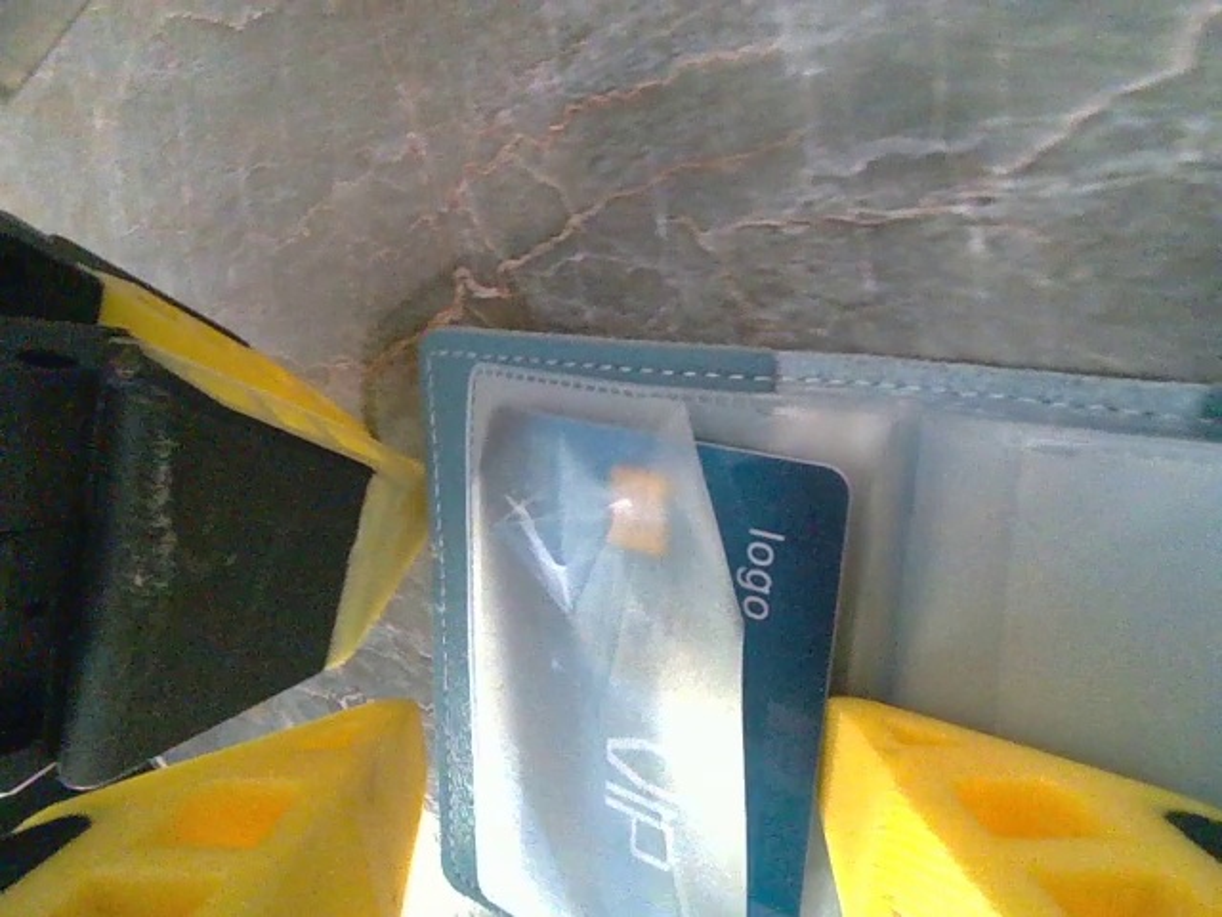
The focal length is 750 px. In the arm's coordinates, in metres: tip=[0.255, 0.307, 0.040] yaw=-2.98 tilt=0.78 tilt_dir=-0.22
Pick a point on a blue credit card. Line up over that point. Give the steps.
Blue credit card: pixel (774, 574)
Going straight down, the gripper lands at: (681, 697)
Error right in the picture ≈ 0.011 m
Error up in the picture ≈ 0.019 m
Picture right, in the arm's axes = (cos(yaw), sin(yaw)) = (cos(-2.98), sin(-2.98)) = (-0.987, -0.161)
Picture up, in the arm's axes = (-sin(yaw), cos(yaw)) = (0.161, -0.987)
Move = error right × picture right + error up × picture up = 0.011 × (-0.987, -0.161) + 0.019 × (0.161, -0.987) = (-0.008, -0.021) m
Target = tip + move = (0.255, 0.307) + (-0.008, -0.021) = (0.247, 0.286) m
Length of the move = √((-0.008)² + (-0.021)²) = 0.022 m
Already lined up (within 0.02 m)? 0.022 ≥ 0.02, so no
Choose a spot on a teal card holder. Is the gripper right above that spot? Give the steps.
Teal card holder: pixel (611, 363)
Going straight down, the gripper lands at: (681, 697)
Error right in the picture ≈ -0.012 m
Error up in the picture ≈ 0.045 m
Picture right, in the arm's axes = (cos(yaw), sin(yaw)) = (cos(-2.98), sin(-2.98)) = (-0.987, -0.161)
Picture up, in the arm's axes = (-sin(yaw), cos(yaw)) = (0.161, -0.987)
Move = error right × picture right + error up × picture up = -0.012 × (-0.987, -0.161) + 0.045 × (0.161, -0.987) = (0.019, -0.042) m
Target = tip + move = (0.255, 0.307) + (0.019, -0.042) = (0.274, 0.265) m
Length of the move = √(0.019² + (-0.042)²) = 0.046 m
Lined up (within 0.02 m)? 0.046 ≥ 0.02, so no
